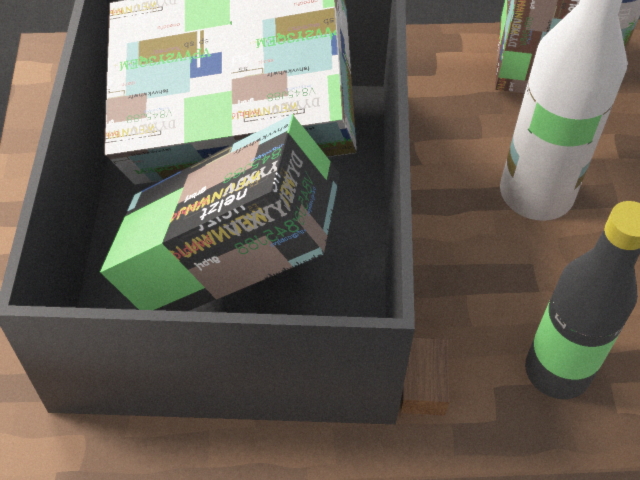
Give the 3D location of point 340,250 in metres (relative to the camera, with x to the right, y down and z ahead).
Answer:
(0.020, 0.010, 0.907)

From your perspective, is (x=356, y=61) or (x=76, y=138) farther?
(x=356, y=61)

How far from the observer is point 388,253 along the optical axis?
856 mm

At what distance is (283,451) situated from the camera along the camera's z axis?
796 mm

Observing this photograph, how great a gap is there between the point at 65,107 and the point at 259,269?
0.773 feet

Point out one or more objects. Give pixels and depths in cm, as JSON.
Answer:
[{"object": "box", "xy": [226, 221], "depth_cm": 69.2}]

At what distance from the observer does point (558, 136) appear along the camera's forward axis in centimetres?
83.1

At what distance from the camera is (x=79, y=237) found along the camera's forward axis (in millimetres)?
866

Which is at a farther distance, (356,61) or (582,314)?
(356,61)

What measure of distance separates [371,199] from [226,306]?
0.186 meters

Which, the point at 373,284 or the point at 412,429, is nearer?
the point at 412,429

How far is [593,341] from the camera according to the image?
29.00 inches

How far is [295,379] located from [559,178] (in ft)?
1.062

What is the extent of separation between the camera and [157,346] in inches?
27.73

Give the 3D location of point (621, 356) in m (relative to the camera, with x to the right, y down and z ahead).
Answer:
(0.272, 0.105, 0.850)

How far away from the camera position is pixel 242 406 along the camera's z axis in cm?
78.9

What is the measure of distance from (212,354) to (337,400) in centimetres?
12.2

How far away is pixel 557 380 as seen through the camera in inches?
31.51
